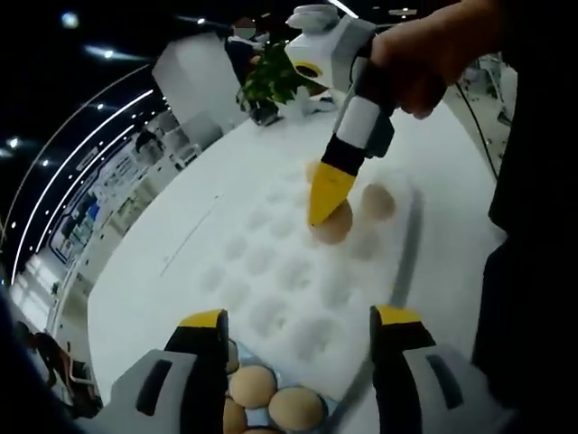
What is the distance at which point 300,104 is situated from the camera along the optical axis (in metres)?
0.664

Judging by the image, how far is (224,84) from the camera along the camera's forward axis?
2216 millimetres

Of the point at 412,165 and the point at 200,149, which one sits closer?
the point at 412,165

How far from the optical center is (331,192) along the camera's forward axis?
0.422 feet

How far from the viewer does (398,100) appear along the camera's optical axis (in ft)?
0.378

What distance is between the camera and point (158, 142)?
8.328 feet

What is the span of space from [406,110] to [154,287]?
49.0 cm

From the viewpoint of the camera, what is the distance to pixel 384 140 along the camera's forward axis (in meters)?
0.116

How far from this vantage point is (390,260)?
0.526 ft

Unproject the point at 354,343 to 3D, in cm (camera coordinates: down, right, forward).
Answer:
(9.5, 4.6, 12.2)

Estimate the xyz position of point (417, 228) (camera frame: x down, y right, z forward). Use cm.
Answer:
(0.9, 14.8, 19.8)

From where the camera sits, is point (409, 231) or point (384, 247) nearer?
point (384, 247)

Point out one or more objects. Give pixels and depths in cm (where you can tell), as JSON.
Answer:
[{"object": "pale blue carton", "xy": [259, 418]}, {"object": "white moulded foam egg tray", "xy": [289, 271], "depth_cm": 19.4}]

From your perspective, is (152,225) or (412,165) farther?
(152,225)

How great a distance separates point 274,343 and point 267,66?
2.680ft

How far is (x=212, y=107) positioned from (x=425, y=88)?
124.92 inches

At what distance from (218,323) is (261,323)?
0.091 metres

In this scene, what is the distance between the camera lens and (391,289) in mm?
142
